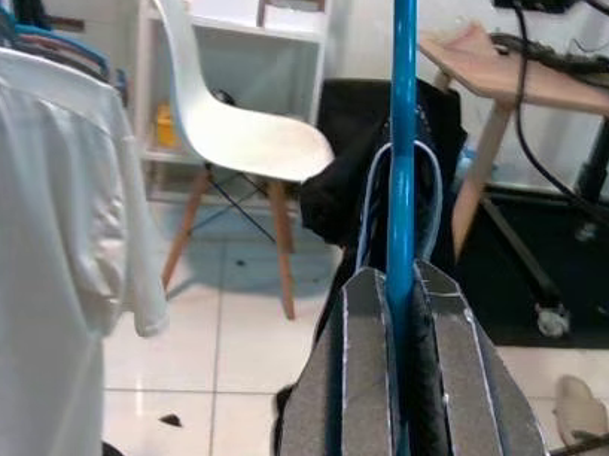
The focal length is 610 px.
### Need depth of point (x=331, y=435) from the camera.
0.070 m

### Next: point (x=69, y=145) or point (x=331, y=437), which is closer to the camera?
point (x=331, y=437)

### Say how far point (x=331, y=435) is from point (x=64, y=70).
0.539 m

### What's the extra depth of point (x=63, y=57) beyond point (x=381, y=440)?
0.563 m

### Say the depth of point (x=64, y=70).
0.540 m

